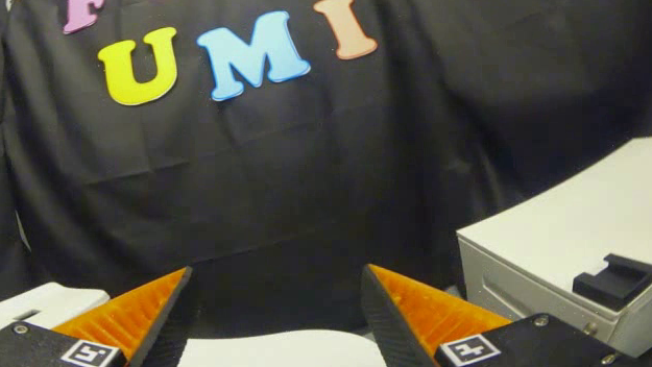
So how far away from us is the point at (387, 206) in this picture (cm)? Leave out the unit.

122

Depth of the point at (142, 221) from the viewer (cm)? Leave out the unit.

106

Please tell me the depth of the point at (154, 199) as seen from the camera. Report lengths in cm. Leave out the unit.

106

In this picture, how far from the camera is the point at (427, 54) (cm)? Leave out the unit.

109

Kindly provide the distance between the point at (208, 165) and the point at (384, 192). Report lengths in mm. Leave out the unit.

619

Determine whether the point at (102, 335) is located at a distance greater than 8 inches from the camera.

No.

